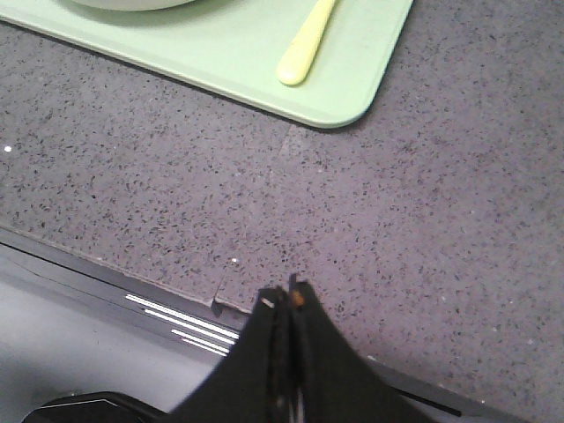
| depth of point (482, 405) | 24 cm |
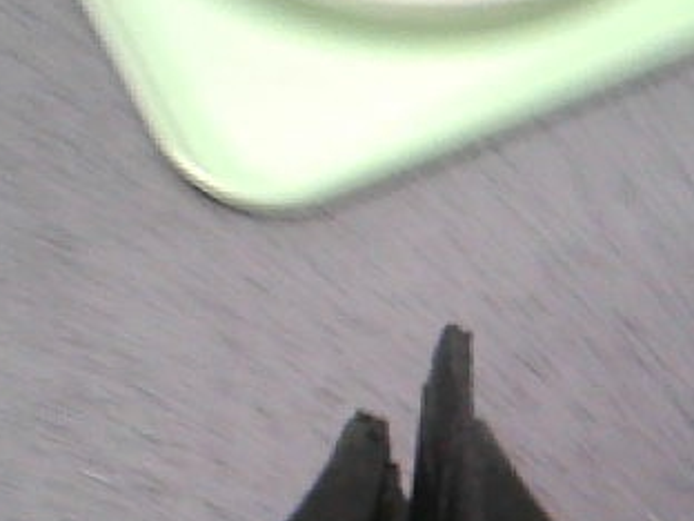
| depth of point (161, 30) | 37 cm |
